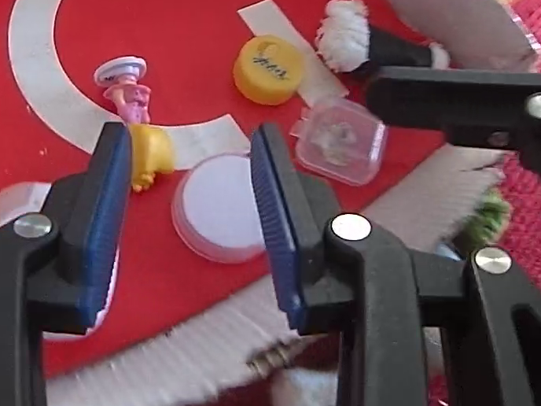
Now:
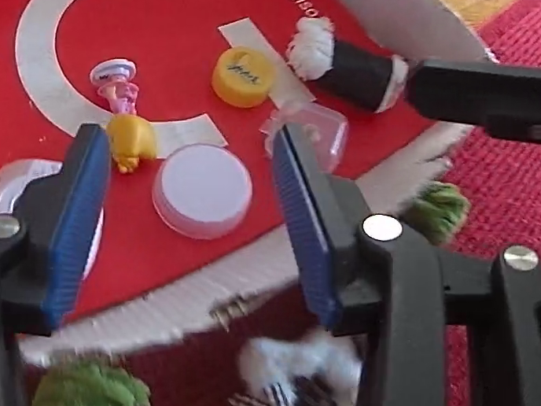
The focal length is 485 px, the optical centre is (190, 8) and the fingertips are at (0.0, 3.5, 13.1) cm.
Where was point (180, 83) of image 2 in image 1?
[198, 80]
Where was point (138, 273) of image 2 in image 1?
[160, 306]
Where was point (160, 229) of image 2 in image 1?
[182, 255]
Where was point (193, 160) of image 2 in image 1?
[216, 174]
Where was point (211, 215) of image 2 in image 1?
[240, 238]
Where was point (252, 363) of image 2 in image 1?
[286, 395]
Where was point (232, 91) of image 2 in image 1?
[257, 88]
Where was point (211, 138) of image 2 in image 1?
[235, 145]
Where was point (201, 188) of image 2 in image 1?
[227, 205]
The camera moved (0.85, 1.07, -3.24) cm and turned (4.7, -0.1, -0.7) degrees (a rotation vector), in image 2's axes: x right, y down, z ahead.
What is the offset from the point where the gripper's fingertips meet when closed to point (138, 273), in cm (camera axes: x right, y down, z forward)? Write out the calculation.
Same point in image 1: (160, 306)
Lens distortion: too large to triangulate
Estimated depth ≈ 17.0 cm
Right of the camera ≈ -2.0 cm
Down from the camera ≈ 10.5 cm
From the fingertips = (right, down, depth) − fingertips = (-2.0, 10.5, 17.0) − (0.0, 3.5, 13.1) = (-2.0, 7.0, 3.9) cm
Would the fingertips close on that exact spot? no
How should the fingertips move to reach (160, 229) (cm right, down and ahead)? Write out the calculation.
Same point in image 1: (182, 255)
Lens distortion: large, but it has little effect on this depth
Without the rotation = (182, 255) rotated by (-4.7, 0.1, 0.7) degrees = (179, 307)
Disparity in y = 307 − 229 = 78 px
Pixels from centre = 307 − 8 = 299 px
Depth = (focal length × move down − pixels from centre × move ahead) ÷ disparity = (485 × 1.07 − 299 × (-3.24)) ÷ 78 = (518.95 − (-968.76)) ÷ 78 = 1487.71 ÷ 78 = 19.1 cm
Right of the camera ≈ -1.3 cm
Down from the camera ≈ 9.4 cm
From the fingertips = (right, down, depth) − fingertips = (-1.3, 9.4, 19.1) − (0.0, 3.5, 13.1) = (-1.3, 5.9, 6.0) cm
Would the fingertips close on that exact spot? no
